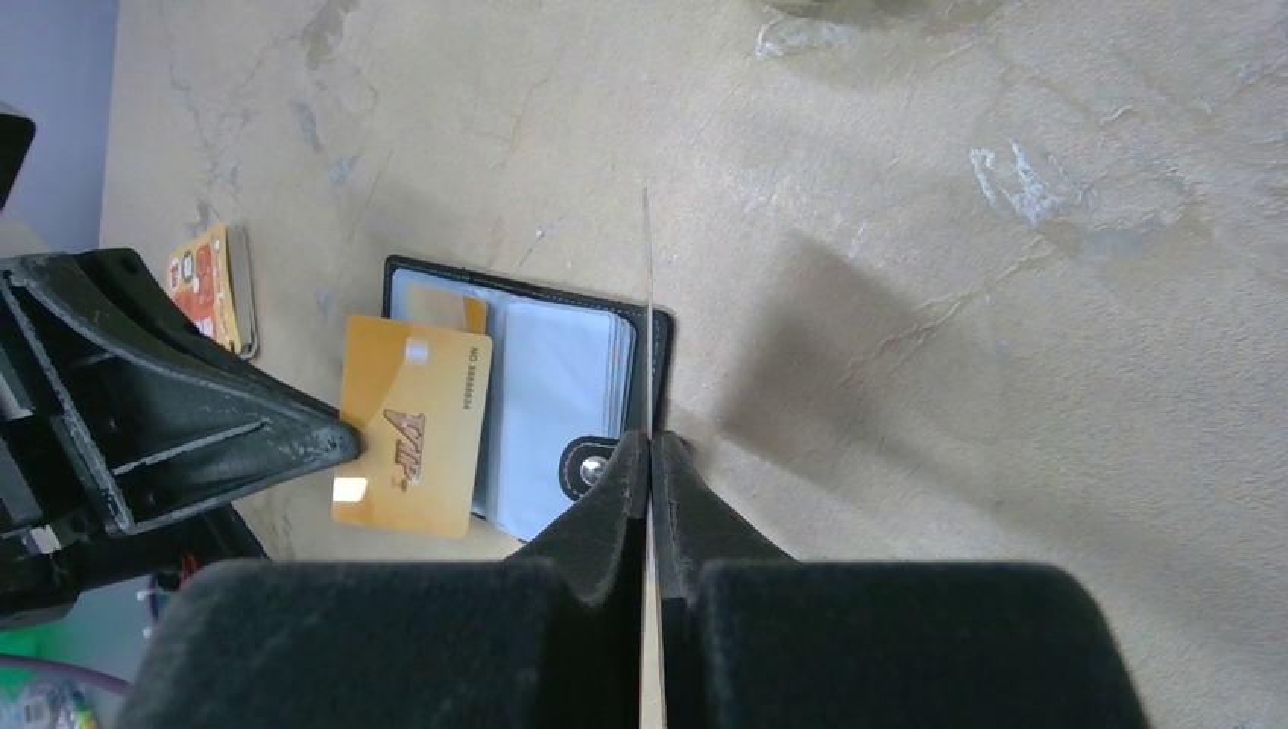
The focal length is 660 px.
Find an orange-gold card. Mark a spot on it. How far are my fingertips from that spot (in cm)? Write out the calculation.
Where the fingertips would meet: pixel (649, 443), depth ≈ 15.0 cm
Orange-gold card: pixel (418, 368), depth ≈ 25.3 cm
Forward = object depth - fingertip depth = 25.3 - 15.0 = 10.3 cm
Right of the fingertips ≈ -9.0 cm
Down from the fingertips ≈ -1.8 cm
Distance = sqrt(forward^2 + right^2 + down^2) = sqrt(10.3^2 + (-9.0)^2 + (-1.8)^2) = 13.8 cm
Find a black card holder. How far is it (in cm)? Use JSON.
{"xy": [588, 447], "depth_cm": 23.6}
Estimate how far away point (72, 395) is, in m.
0.221
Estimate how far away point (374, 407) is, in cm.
25.2
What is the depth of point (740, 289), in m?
0.208
